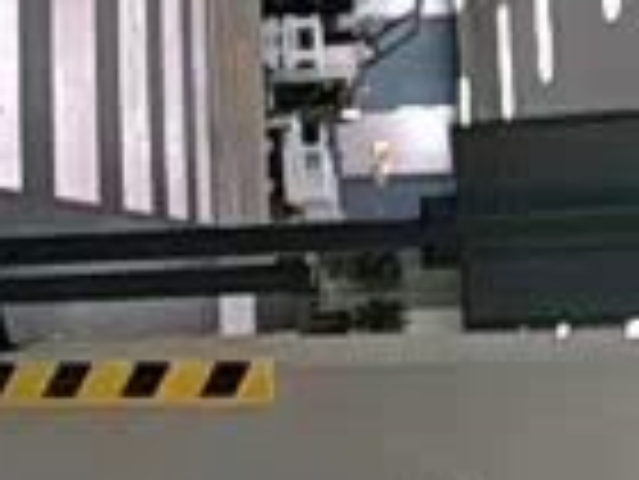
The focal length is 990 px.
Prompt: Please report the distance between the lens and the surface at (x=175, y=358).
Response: 7.7ft

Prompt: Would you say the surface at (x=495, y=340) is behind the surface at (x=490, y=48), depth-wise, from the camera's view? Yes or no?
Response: no

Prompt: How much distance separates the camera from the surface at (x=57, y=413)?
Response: 7.6ft

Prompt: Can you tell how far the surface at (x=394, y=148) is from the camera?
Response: 28.0ft

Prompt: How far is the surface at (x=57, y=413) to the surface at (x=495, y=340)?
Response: 3.5ft

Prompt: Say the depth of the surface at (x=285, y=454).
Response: 7.5ft

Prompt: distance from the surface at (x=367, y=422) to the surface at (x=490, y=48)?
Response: 20.7ft

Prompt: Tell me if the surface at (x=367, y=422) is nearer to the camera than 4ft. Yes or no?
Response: no

